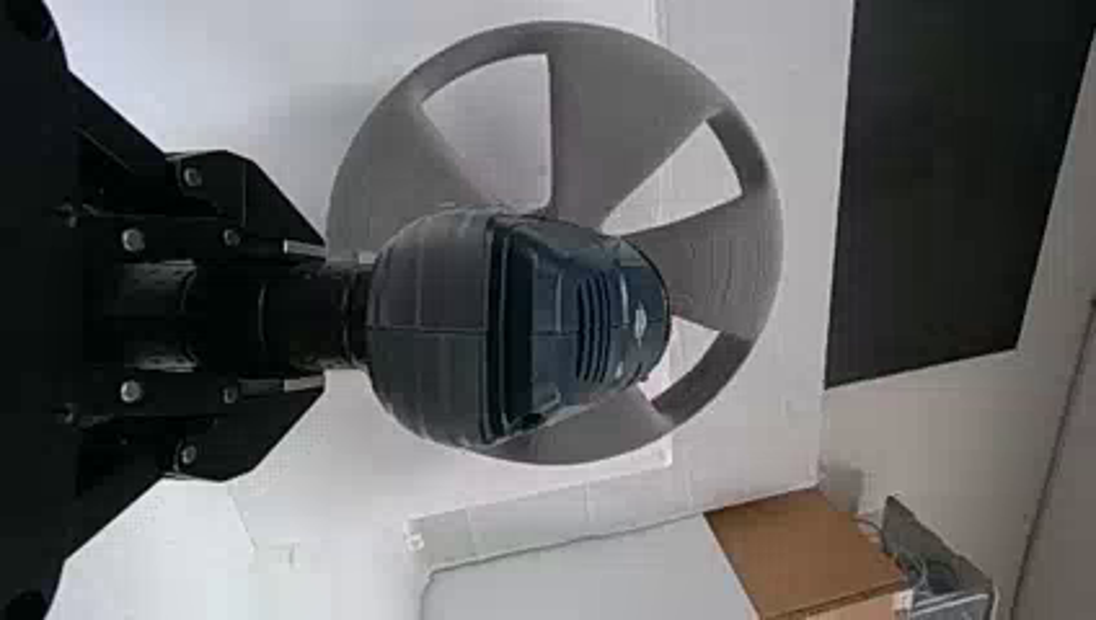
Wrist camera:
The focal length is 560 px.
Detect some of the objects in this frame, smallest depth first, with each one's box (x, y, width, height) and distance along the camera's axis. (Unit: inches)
gray spoked wheel: [328, 23, 453, 442]; 12.2 in
black panel: [827, 0, 269, 385]; 45.3 in
brown cardboard box: [706, 488, 204, 132]; 48.3 in

